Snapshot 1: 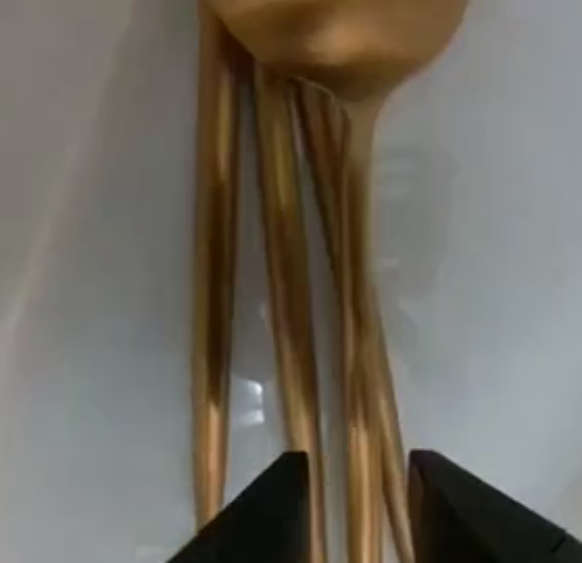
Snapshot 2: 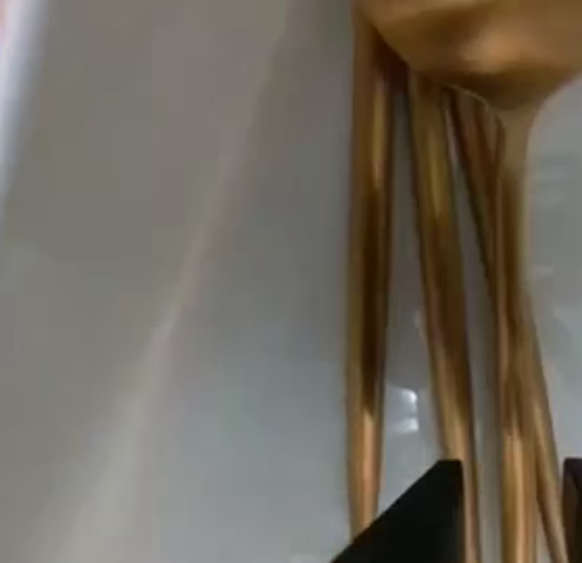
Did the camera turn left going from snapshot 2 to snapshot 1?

no

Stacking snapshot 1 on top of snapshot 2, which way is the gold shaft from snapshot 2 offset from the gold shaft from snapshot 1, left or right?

right

